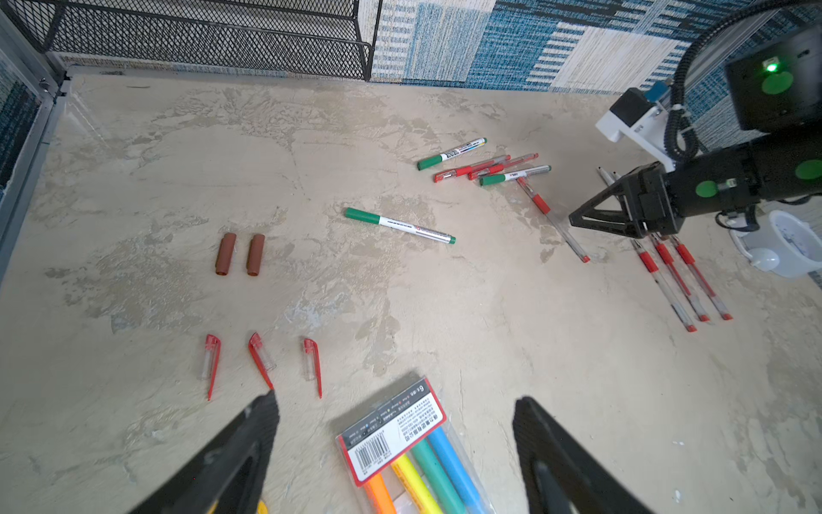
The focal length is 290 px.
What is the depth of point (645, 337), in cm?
37.2
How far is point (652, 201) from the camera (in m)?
0.30
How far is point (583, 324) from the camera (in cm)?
36.1
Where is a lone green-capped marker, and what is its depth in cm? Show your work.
Location: (400, 226)
Opposite edges: (345, 211), (455, 240)
Span in pixels = sqrt((455 - 345)^2 + (240 - 211)^2) = 114 px
Actual span ≈ 14.1 cm
Depth = focal length * actual span / span in pixels = 290 * 14.1 / 114 = 35.9 cm
